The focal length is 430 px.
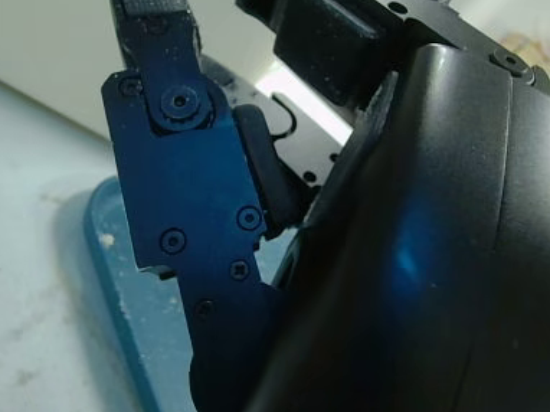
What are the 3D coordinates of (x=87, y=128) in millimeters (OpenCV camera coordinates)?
(-111, -46, 256)

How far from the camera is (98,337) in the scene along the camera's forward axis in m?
0.182

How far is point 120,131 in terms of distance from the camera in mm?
76

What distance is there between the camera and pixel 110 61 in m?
0.230

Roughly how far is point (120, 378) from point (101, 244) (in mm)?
56

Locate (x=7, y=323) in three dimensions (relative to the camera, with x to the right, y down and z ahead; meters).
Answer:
(-0.095, 0.041, 0.163)

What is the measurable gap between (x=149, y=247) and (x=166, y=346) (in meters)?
0.127

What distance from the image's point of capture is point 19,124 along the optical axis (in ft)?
0.739

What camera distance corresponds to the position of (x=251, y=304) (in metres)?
0.074

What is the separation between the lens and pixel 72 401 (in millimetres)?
162

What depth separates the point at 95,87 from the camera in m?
0.238

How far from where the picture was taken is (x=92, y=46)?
22.4 centimetres

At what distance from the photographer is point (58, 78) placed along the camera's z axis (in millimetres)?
232

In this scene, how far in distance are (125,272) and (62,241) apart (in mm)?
32

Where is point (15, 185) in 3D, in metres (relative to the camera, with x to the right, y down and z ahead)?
(-0.118, -0.010, 0.201)
